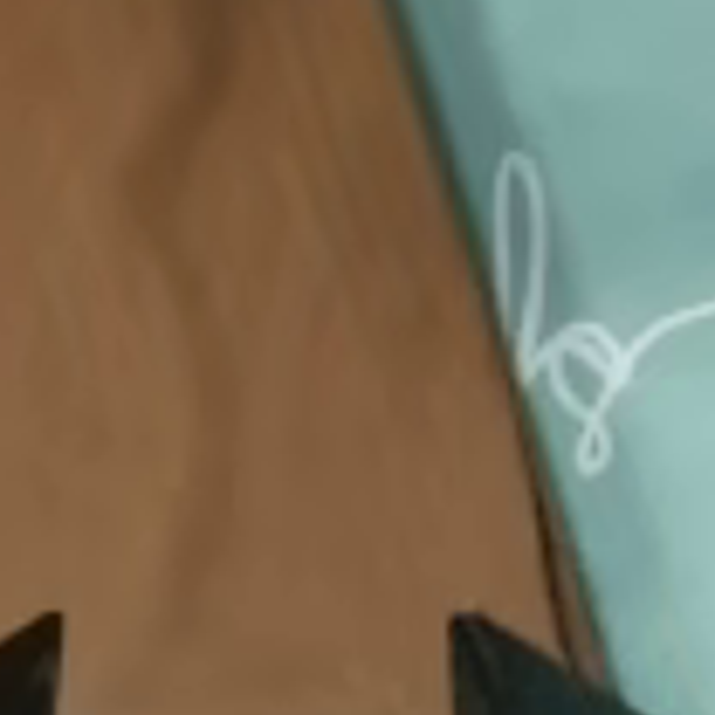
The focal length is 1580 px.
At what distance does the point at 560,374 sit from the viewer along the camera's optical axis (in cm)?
23.3

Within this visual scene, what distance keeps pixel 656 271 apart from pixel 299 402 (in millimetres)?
67

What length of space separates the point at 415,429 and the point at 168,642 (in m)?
0.075

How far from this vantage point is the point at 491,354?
238 millimetres

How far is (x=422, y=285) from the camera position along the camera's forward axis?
24.0 cm

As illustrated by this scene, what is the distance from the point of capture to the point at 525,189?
8.90 inches

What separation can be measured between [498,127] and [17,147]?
94mm

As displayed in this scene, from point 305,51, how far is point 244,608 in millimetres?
101

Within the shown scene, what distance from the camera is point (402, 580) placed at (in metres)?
0.260

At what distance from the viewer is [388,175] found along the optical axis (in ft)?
0.777

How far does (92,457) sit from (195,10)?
8.8cm

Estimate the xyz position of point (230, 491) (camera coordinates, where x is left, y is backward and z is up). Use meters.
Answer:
(0.022, -0.274, -0.023)

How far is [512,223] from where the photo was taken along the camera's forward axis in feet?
0.751

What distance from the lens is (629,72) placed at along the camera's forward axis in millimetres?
213

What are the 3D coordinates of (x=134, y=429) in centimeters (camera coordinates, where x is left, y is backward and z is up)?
(4.0, -28.1, -1.3)

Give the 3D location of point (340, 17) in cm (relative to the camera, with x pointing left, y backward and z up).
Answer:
(0.3, -23.2, 5.0)

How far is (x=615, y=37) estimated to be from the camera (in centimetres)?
21.3

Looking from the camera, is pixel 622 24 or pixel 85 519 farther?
pixel 85 519

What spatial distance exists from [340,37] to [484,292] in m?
0.043

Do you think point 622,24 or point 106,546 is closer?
point 622,24
